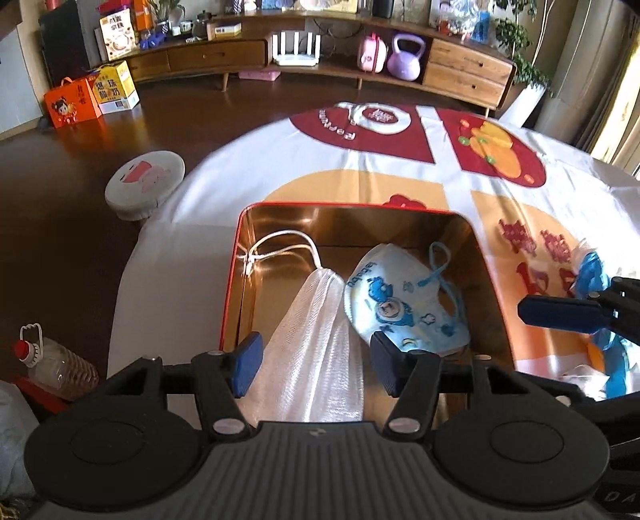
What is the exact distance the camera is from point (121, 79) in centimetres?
118.0

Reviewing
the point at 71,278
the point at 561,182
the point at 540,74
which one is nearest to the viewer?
the point at 561,182

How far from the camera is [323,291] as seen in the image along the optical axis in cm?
20.9

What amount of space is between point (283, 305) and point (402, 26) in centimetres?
160.2

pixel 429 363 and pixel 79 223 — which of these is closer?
pixel 429 363

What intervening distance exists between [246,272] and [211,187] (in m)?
0.138

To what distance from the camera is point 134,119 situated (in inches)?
51.81

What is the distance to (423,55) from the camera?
3.969 ft

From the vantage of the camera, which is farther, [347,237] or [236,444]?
[347,237]

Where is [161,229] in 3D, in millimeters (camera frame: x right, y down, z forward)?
(-158, -38, 275)

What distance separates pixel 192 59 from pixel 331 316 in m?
1.715

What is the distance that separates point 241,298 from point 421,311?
5.25 inches

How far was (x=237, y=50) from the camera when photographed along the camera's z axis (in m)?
1.228

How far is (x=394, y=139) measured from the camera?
386 mm

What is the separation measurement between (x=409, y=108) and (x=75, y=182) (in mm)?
1456

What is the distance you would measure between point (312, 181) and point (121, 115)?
1768 mm

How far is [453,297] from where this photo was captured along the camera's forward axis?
0.224m

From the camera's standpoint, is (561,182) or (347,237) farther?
(561,182)

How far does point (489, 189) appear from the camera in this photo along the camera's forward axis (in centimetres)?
34.3

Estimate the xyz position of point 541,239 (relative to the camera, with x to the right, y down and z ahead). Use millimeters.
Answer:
(285, -34, 302)

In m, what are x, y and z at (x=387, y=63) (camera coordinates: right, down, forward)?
(0.375, -1.081, 1.294)

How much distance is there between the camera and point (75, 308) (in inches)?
29.27

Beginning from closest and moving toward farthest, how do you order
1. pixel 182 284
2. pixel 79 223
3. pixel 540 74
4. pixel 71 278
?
pixel 182 284 → pixel 71 278 → pixel 79 223 → pixel 540 74
